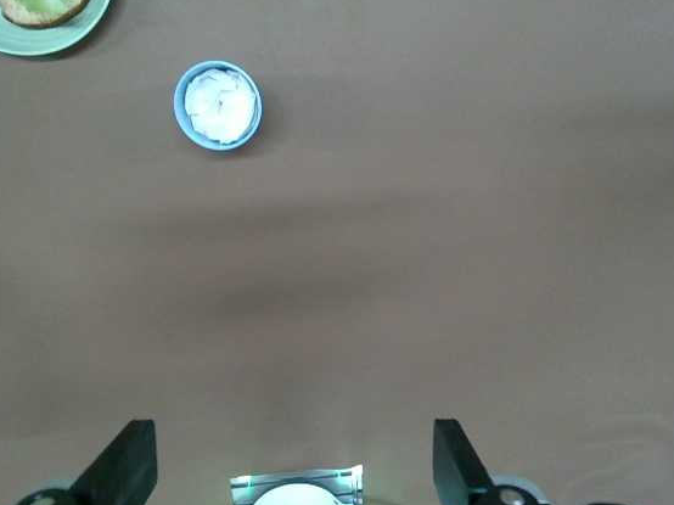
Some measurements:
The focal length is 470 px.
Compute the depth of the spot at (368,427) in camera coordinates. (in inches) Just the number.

26.8

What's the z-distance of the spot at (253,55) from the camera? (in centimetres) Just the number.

51.1

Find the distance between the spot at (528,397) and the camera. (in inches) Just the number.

27.3

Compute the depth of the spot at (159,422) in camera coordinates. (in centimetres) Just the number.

64.1

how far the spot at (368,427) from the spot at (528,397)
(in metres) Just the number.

0.240

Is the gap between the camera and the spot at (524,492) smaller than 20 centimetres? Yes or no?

yes

